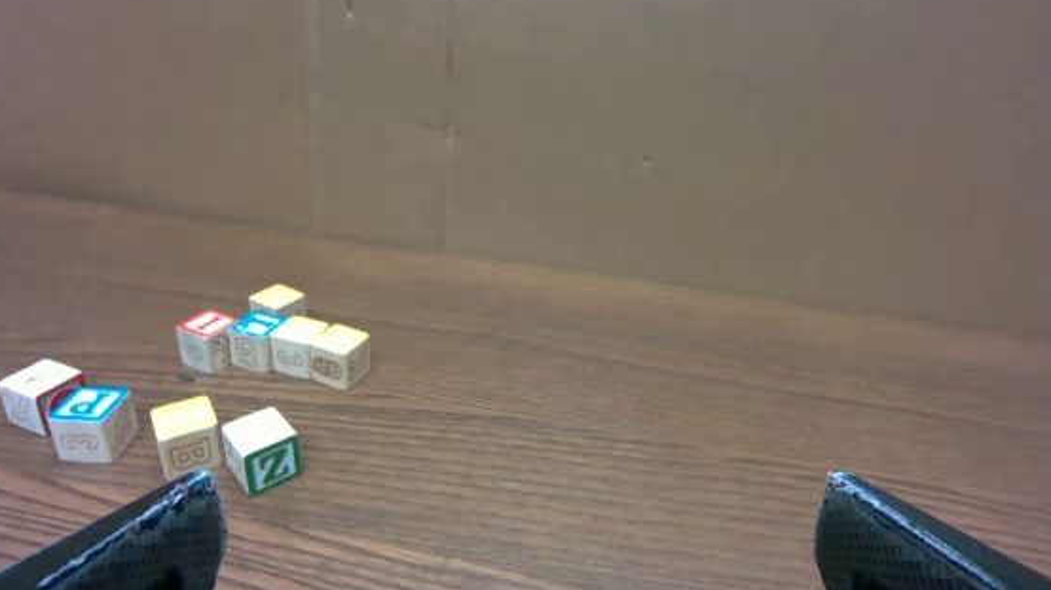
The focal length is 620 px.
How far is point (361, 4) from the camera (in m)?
0.57
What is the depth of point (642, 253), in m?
0.61
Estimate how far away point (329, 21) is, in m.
0.58
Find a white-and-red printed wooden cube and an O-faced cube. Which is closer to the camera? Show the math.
White-and-red printed wooden cube: at (203, 340), depth ≈ 41.4 cm
O-faced cube: at (262, 450), depth ≈ 32.2 cm
Comparison: 32.2 < 41.4
Answer: O-faced cube
